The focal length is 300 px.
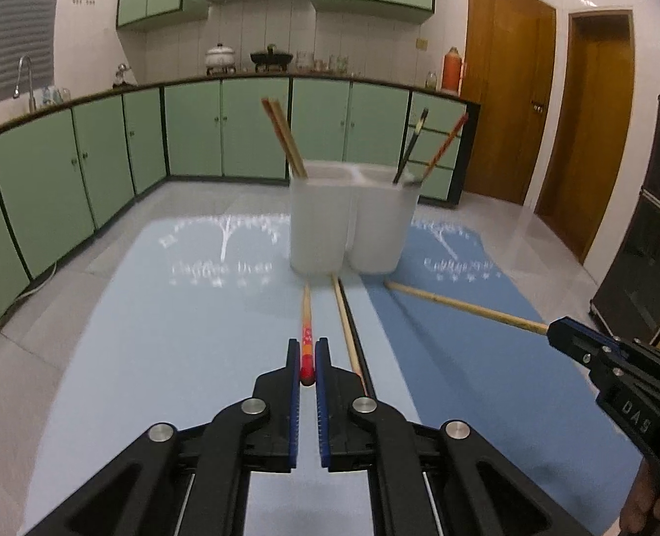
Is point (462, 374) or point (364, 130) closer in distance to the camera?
point (462, 374)

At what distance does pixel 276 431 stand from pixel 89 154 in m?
1.685

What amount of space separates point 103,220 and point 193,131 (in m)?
0.889

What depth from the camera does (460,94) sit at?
194.6 cm

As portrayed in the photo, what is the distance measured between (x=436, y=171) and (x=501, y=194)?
41.95 inches

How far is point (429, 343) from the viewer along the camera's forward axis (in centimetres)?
29.5

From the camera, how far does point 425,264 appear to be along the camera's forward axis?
0.414 meters

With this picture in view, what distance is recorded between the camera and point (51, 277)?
3.168 feet

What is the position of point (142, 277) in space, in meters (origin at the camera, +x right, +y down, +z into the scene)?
(-0.235, 0.011, 0.326)

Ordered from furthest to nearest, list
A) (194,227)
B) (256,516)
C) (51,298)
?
(51,298)
(194,227)
(256,516)

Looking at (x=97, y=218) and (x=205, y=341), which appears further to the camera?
(x=97, y=218)

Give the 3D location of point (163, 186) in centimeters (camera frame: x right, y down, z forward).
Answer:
(-121.2, -60.5, 190.1)

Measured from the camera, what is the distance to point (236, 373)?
0.792 ft

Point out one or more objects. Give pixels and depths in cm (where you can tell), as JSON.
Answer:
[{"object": "red-ended chopstick", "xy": [307, 328]}, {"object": "white holder", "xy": [346, 221], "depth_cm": 33.5}]

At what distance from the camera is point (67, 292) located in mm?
923

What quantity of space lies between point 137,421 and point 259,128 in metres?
1.905

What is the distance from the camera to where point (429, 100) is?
156.1cm

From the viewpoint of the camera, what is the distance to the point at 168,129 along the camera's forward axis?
1758mm
